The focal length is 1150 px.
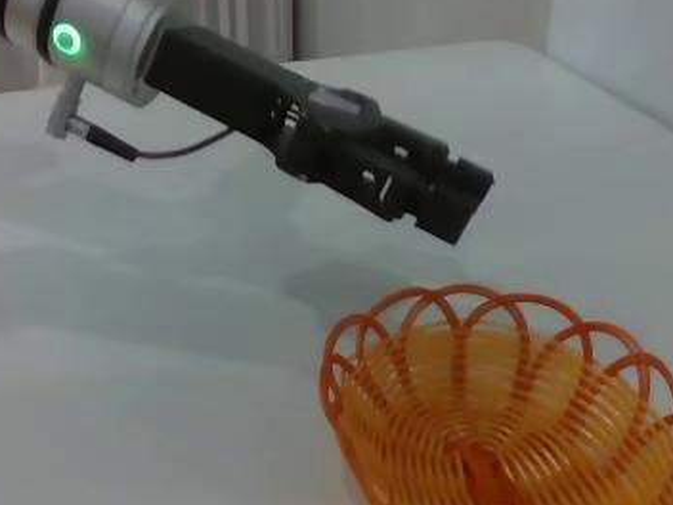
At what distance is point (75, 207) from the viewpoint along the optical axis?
0.64 meters

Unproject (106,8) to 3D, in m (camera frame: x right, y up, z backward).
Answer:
(-0.093, 0.098, -0.464)

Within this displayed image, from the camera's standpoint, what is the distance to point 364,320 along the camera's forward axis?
0.46 meters

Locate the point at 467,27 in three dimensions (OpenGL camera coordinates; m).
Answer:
(0.141, 0.244, -1.273)

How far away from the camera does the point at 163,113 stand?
776 mm

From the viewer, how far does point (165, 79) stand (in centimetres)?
47.7

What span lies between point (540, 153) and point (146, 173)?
0.789ft

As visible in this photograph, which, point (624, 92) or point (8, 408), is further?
point (624, 92)

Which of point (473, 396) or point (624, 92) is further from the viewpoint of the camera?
point (624, 92)

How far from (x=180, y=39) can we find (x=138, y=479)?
0.580ft

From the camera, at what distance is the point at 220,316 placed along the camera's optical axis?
0.54 metres

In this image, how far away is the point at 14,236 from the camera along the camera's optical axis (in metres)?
0.61

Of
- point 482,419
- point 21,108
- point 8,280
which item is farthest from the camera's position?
point 21,108

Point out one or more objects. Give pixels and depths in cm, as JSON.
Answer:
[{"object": "basket", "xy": [547, 473], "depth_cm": 43.6}]

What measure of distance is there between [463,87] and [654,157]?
162 mm

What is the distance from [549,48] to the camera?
892 millimetres

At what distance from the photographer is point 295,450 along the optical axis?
45.3 cm

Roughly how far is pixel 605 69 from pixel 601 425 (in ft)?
1.44
